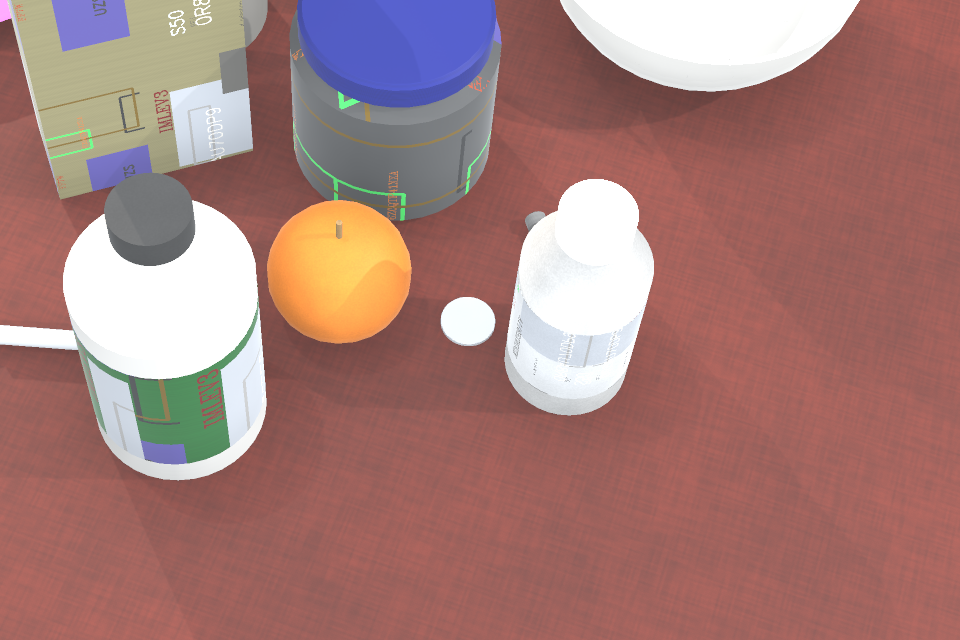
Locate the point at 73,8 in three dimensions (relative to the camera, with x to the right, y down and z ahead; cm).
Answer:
(-15.5, -11.9, 68.1)

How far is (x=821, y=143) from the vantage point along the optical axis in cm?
82.4

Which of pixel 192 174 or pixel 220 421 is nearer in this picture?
pixel 220 421

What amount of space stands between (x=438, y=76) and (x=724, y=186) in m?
0.166

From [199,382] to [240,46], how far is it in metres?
0.158

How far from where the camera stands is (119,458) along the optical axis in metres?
0.721

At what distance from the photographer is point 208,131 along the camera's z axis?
0.777 m

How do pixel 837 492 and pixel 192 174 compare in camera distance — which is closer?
pixel 837 492

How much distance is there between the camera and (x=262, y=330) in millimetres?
756

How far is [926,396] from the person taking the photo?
761mm

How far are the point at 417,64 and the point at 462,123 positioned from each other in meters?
0.037

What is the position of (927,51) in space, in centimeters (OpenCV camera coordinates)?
(21.4, -12.9, 85.6)

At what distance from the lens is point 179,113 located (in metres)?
0.759

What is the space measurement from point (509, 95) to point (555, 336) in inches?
6.86

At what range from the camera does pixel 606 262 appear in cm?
66.2

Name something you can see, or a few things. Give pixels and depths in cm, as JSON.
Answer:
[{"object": "jar", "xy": [394, 99], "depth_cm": 71.1}, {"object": "coin", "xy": [467, 321], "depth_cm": 76.2}]

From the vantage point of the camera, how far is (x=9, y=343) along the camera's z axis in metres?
0.740

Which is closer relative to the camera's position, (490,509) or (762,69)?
(490,509)
